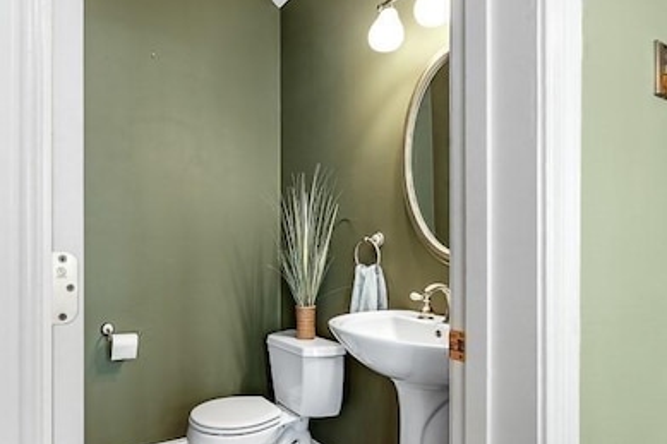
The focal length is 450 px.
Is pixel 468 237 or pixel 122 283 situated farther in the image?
pixel 122 283

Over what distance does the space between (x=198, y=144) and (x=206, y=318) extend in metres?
0.90

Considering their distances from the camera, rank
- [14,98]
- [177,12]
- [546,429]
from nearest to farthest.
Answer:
[14,98], [546,429], [177,12]

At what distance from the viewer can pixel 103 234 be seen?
6.57 feet

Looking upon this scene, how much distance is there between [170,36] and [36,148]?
209 cm

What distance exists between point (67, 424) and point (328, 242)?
176 centimetres

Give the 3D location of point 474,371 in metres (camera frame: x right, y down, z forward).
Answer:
(0.24, 0.27, 0.83)

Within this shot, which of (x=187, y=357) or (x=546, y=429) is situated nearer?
(x=546, y=429)

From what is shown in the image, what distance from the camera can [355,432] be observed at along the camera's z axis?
197 cm

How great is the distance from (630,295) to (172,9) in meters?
2.26

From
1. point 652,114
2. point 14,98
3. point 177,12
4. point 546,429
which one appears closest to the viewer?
point 14,98

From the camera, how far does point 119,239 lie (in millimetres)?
2044

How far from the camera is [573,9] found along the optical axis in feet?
2.81

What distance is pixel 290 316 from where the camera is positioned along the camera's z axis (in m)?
2.41

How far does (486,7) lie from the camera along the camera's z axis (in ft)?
2.77

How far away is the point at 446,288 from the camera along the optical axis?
5.40 ft

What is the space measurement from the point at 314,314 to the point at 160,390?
2.82ft

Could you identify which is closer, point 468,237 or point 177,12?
point 468,237

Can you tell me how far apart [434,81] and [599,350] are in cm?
114

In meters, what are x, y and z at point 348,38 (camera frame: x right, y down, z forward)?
(0.05, -0.83, 2.16)

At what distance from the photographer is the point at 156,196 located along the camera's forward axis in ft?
7.09

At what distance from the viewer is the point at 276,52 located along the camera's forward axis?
8.57ft

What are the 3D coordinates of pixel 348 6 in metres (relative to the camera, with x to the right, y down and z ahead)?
(0.05, -0.98, 2.17)
